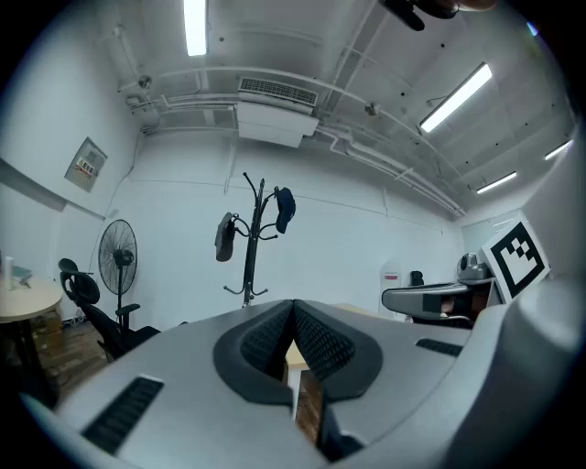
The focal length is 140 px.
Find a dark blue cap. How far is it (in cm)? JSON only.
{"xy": [285, 210], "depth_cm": 83.1}
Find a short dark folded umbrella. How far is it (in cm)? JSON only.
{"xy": [224, 237], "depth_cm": 88.2}
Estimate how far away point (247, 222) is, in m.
1.714
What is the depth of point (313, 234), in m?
1.902
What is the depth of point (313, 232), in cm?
191.2
